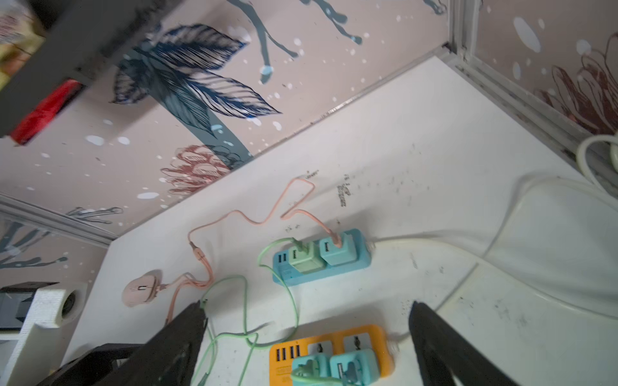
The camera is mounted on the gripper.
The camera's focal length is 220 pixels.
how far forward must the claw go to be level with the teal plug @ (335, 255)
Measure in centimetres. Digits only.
15.7
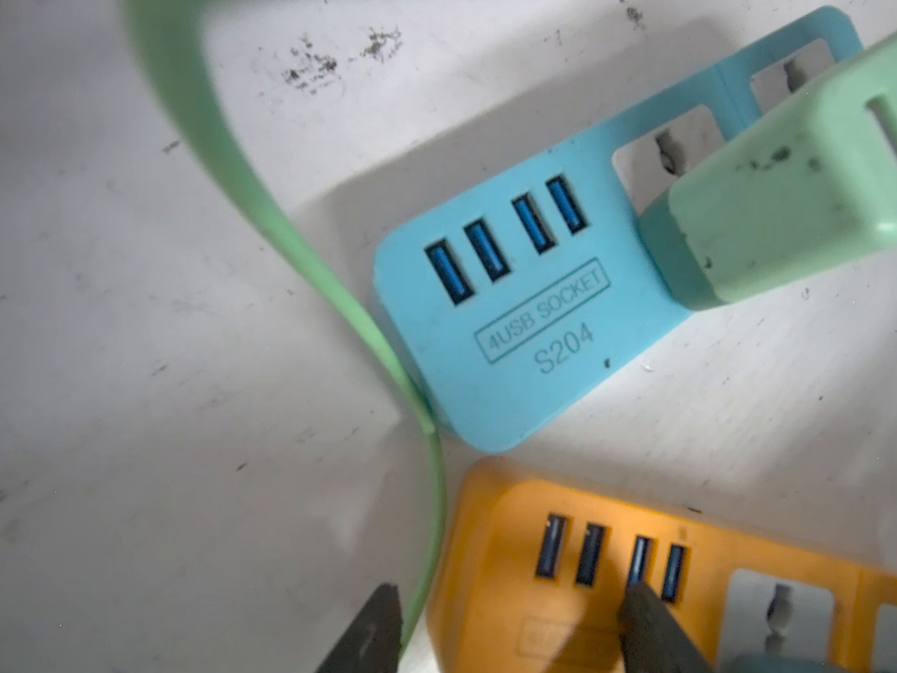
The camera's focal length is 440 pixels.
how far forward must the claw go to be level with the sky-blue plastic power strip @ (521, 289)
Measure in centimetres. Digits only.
2.8
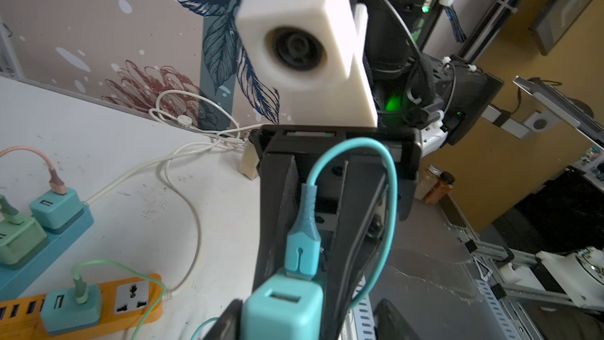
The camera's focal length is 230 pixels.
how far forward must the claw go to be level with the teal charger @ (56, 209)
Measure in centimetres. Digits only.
17.8
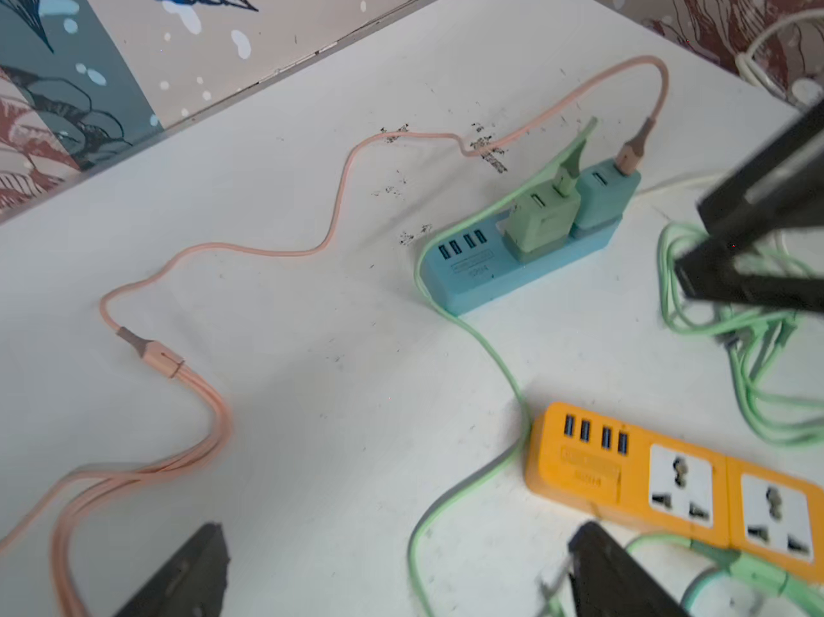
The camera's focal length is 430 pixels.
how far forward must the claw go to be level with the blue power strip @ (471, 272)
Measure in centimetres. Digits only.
22.4
